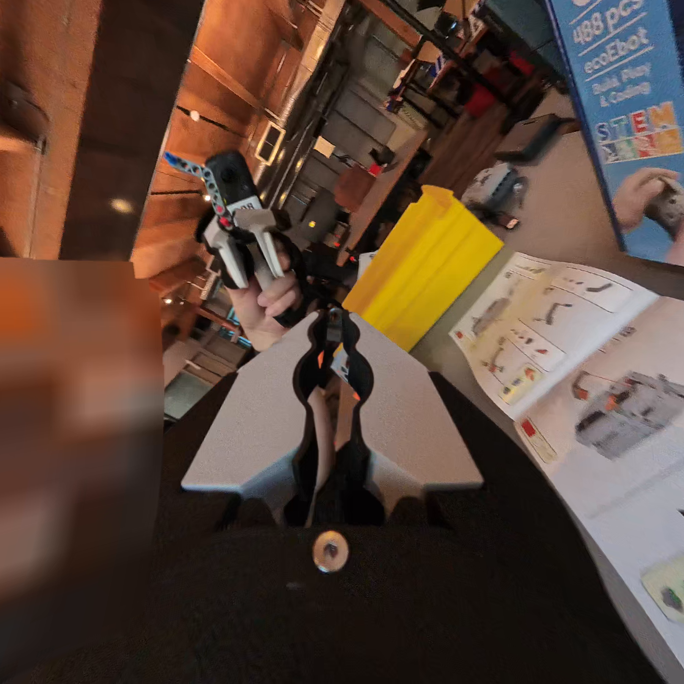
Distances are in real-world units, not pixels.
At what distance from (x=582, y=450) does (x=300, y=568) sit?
207 millimetres

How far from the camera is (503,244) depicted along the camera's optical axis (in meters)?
0.40

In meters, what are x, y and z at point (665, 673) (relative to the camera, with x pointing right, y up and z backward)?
(0.129, -0.132, -0.126)

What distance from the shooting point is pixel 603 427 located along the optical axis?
183 mm

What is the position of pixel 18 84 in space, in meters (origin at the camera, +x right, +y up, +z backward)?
(-2.433, 1.950, -2.241)

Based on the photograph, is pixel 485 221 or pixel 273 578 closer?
pixel 273 578

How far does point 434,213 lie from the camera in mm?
557

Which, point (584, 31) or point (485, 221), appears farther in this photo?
point (485, 221)

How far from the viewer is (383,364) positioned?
0.325 feet

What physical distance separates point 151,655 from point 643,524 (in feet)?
0.68

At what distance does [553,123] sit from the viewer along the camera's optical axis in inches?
16.84

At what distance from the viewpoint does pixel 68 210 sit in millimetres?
2674

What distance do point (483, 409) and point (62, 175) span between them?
11.974ft

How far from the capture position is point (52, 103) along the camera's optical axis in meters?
2.29

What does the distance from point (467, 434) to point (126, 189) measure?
3.43 metres

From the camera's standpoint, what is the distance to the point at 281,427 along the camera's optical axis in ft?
0.25

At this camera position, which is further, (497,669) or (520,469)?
(520,469)
